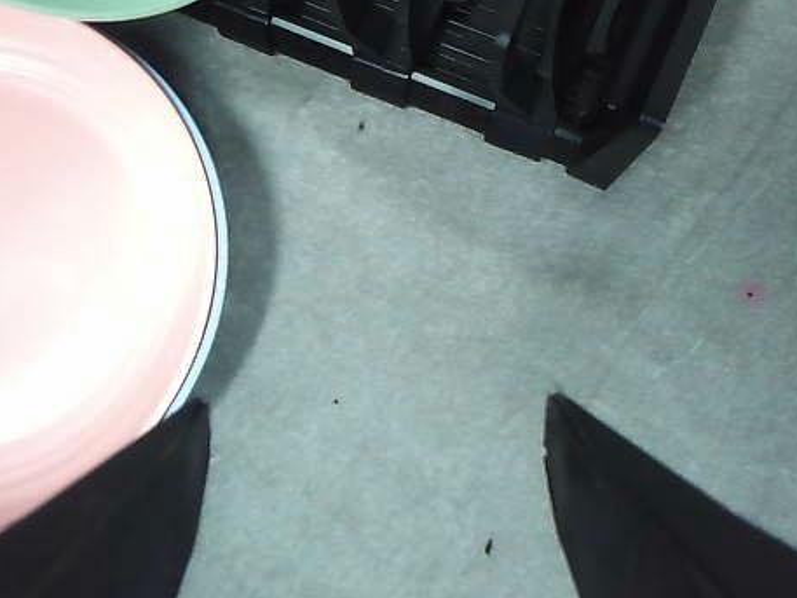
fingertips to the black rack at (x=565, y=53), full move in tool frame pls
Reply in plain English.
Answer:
In the end effector's own frame, reaching the black rack at (x=565, y=53) takes a move of 7.0 cm to the right, 3.0 cm up and 18.8 cm forward.
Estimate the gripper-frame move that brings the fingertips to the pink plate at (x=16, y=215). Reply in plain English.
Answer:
Go 14.0 cm to the left, 3.3 cm down and 18.7 cm forward.
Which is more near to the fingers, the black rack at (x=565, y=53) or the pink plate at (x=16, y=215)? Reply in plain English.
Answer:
I'd say the black rack.
